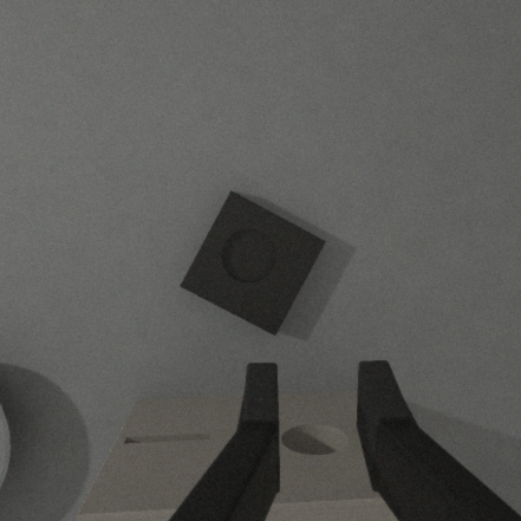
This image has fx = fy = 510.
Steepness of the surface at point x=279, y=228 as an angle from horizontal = 0 degrees
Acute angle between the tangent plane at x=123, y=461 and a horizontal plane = 90 degrees
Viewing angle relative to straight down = 7 degrees
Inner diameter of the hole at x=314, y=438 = 1.3 inches
